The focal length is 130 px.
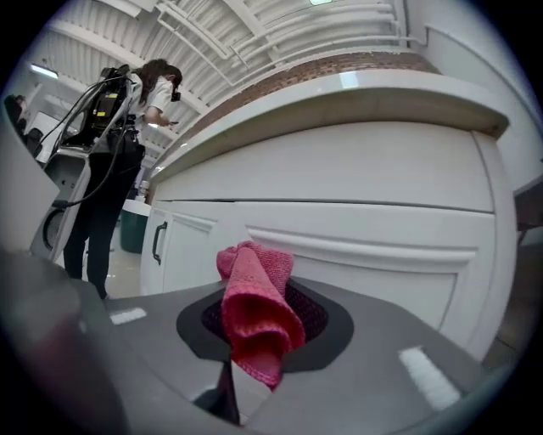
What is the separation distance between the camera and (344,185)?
4.15 inches

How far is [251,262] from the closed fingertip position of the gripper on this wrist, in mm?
34

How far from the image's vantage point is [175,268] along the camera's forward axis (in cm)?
24.2

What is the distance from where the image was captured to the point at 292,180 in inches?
5.33

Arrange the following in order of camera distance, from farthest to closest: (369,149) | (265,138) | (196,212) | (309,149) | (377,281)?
(196,212)
(265,138)
(309,149)
(369,149)
(377,281)

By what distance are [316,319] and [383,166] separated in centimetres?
13.0

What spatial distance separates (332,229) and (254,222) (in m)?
0.084

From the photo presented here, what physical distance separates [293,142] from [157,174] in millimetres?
554

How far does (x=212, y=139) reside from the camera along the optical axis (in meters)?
0.192

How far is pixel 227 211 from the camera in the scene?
6.99 inches

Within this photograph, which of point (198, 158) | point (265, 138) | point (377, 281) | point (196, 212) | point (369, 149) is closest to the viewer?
point (377, 281)

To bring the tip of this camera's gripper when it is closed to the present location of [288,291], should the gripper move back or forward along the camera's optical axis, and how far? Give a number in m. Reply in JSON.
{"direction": "back", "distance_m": 0.023}

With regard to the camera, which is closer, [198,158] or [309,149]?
[309,149]

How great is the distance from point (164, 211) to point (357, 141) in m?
0.517

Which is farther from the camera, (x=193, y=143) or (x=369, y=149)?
(x=193, y=143)

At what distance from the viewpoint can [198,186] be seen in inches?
9.95

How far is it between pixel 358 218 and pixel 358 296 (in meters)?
0.060

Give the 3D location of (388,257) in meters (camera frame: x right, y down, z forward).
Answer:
(0.090, 0.033, 0.076)

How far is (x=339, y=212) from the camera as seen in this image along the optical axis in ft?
0.334

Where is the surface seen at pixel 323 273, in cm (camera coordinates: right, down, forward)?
(4.6, 5.1, 10.2)

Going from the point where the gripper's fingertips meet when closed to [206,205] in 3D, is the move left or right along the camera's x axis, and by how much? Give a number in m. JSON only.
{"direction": "left", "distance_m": 0.108}

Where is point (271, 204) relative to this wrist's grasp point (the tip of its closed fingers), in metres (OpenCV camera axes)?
(0.008, -0.065, 0.033)

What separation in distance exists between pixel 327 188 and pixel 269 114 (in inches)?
4.42

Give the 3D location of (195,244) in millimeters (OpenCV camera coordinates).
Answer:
(-140, 54, 214)

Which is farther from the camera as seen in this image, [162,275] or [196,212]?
[162,275]

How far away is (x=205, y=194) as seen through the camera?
0.736ft

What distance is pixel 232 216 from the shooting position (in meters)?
0.169
